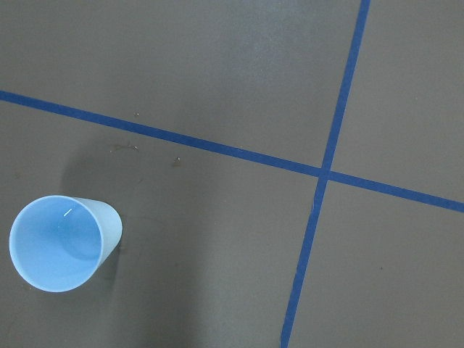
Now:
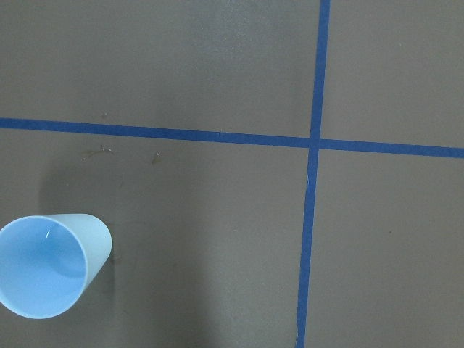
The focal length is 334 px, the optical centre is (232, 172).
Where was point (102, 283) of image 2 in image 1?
[105, 269]
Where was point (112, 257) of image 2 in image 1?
[119, 247]
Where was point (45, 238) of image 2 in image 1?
[62, 218]
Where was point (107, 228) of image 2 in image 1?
[120, 218]
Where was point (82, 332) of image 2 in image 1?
[77, 313]
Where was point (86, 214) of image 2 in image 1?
[103, 202]
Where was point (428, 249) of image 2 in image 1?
[414, 290]
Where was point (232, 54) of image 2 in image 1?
[263, 80]
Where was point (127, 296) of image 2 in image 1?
[127, 286]
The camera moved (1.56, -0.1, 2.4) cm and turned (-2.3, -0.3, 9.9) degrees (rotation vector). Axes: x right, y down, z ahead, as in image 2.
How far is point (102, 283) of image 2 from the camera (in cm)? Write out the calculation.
Same point in image 1: (105, 269)
Lens distortion: small
With the camera's turn undone = (105, 269) rotated by (2.3, 0.3, -9.9) degrees = (126, 274)
Disparity in x = 126 - 102 = 24 px
Pixels from centre = 126 - 232 = -106 px
Depth = (focal length · move right - pixels from centre · move ahead) / disparity = (334 · 1.56 - (-106) · 2.4) / 24 = (521.04 - (-254.4)) / 24 = 775.44 / 24 = 32.3 cm
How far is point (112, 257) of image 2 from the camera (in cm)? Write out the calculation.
Same point in image 1: (119, 247)
Lens distortion: small
With the camera's turn undone = (119, 247) rotated by (2.3, 0.3, -9.9) degrees = (135, 251)
Disparity in x = 135 - 112 = 23 px
Pixels from centre = 135 - 232 = -97 px
Depth = (focal length · move right - pixels from centre · move ahead) / disparity = (334 · 1.56 - (-97) · 2.4) / 23 = (521.04 - (-232.8)) / 23 = 753.84 / 23 = 32.8 cm
